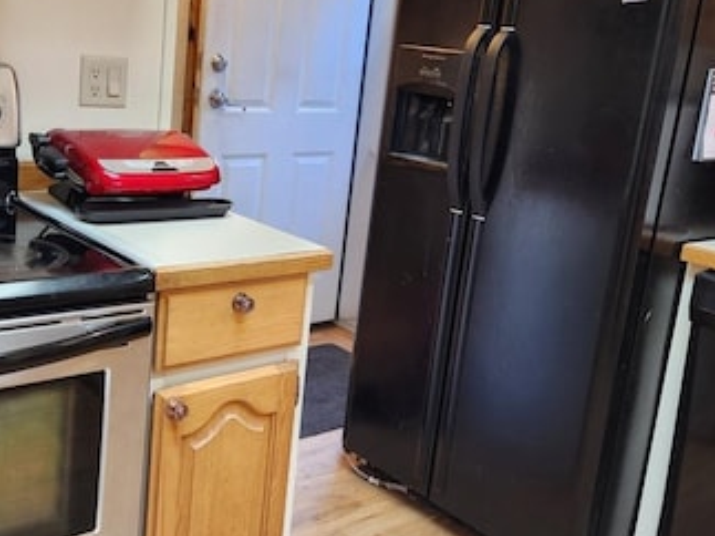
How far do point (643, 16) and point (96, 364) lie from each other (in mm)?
1359

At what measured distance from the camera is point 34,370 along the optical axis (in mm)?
1382

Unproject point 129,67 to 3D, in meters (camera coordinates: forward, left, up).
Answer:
(2.00, 0.49, 0.43)

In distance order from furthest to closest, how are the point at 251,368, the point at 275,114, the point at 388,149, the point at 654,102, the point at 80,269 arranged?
the point at 275,114
the point at 388,149
the point at 654,102
the point at 251,368
the point at 80,269

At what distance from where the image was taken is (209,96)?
338 centimetres

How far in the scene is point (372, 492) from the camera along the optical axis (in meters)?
2.77

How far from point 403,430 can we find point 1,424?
4.71 feet

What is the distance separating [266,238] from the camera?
177 centimetres

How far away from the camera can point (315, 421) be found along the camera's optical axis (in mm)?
3186

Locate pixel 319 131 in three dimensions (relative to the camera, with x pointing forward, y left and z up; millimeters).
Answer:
(3769, 154, 545)

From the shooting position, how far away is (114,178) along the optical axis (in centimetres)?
171

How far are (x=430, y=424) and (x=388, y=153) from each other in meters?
0.74

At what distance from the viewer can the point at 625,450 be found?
2285 millimetres

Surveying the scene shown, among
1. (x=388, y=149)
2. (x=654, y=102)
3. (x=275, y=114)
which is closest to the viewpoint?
(x=654, y=102)

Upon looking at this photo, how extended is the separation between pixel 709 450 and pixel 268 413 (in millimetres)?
1073

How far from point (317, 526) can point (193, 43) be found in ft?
5.72

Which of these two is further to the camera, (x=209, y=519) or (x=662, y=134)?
(x=662, y=134)

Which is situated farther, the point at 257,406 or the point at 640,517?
the point at 640,517

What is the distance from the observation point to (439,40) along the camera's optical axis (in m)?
2.43

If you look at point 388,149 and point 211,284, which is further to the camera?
point 388,149

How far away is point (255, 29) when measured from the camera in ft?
11.3

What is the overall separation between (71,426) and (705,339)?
1.44 meters

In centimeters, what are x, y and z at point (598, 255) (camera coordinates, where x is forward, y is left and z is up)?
(216, -54, 3)
